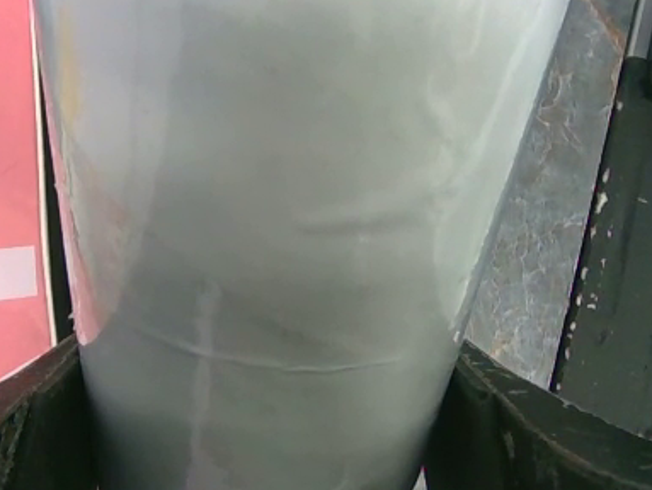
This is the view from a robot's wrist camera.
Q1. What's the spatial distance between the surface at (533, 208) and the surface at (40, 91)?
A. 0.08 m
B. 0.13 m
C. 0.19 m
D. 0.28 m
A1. D

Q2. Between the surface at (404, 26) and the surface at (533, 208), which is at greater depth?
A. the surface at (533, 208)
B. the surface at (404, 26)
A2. A

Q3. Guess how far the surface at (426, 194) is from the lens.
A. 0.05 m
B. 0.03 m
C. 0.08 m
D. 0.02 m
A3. C

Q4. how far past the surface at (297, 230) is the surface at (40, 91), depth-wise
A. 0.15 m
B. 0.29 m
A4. B

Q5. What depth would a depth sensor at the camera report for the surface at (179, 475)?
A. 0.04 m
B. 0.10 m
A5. B

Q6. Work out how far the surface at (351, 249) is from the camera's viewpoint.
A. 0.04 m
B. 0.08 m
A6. B

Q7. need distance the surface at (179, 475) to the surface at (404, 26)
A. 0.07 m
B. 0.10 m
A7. A

